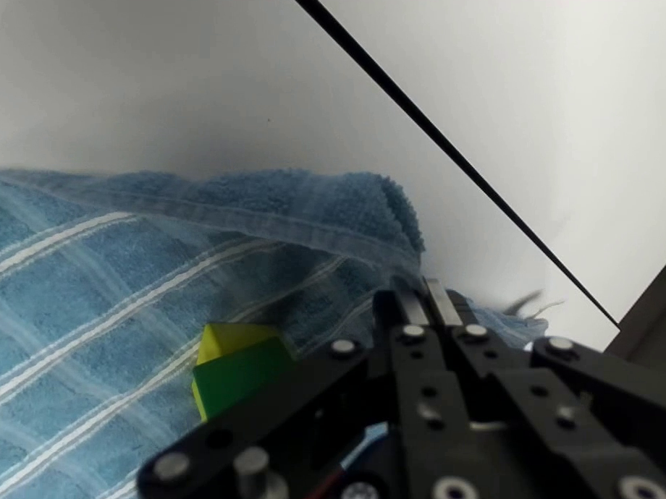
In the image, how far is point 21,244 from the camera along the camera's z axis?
242mm

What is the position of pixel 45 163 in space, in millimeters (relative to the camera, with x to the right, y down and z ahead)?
(-139, -42, 235)

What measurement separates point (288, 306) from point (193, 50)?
0.546 feet

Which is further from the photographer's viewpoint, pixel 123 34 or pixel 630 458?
pixel 123 34

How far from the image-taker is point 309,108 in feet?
0.937

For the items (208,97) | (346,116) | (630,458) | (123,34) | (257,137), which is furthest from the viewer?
(346,116)

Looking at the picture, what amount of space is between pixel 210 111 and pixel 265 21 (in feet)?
0.179

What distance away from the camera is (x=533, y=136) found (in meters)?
0.375

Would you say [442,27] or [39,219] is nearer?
[39,219]

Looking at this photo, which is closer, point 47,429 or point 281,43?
point 281,43

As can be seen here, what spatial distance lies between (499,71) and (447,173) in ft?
0.245

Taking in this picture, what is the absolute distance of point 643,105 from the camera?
1.370 ft

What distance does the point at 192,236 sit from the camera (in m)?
0.281

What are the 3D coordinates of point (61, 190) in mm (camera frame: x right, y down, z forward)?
(-131, -28, 235)

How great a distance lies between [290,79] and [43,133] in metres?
0.128

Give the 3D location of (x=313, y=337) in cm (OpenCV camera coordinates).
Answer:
(-1.3, 6.1, 34.3)

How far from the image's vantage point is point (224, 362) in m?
0.273

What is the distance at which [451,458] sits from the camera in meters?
0.079

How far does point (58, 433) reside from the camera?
0.289 m

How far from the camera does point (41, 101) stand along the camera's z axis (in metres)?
0.225

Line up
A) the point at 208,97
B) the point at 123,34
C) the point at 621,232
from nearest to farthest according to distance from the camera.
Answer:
the point at 123,34 → the point at 208,97 → the point at 621,232

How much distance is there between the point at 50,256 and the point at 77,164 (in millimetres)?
50

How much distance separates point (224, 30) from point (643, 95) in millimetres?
350
